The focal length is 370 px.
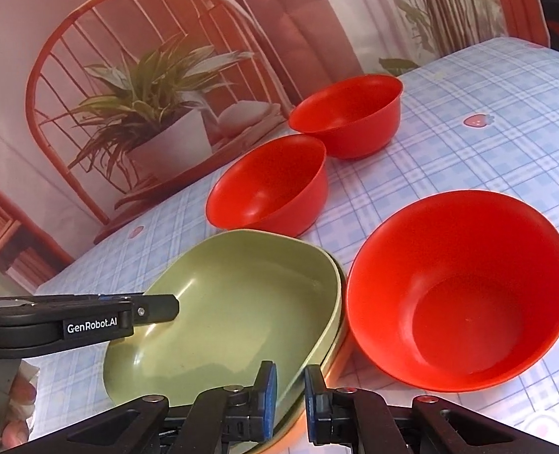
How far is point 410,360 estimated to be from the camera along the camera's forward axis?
0.600 ft

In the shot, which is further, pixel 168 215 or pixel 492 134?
pixel 168 215

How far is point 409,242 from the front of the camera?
0.690ft

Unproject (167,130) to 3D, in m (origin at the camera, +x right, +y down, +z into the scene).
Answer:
(-0.176, -0.157, 0.567)

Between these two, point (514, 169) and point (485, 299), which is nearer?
point (485, 299)

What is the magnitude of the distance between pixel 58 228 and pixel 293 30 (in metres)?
0.547

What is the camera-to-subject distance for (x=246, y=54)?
0.519 metres

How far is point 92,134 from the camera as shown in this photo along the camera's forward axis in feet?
1.792

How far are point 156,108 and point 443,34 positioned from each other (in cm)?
47.0

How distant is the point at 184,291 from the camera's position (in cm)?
23.6

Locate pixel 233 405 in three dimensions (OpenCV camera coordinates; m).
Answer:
(-0.012, 0.046, 0.090)

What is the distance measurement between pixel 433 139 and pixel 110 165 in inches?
19.72

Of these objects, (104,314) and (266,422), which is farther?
(104,314)

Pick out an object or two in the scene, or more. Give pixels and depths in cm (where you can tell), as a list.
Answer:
- orange dish (278,450)
- green squarish dish (228,321)
- round red plastic bowl (461,286): 20.5 cm

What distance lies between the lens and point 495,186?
0.812ft

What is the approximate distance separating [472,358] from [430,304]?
4.3 cm

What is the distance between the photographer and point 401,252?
0.688 ft

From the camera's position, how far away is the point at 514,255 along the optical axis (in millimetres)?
178
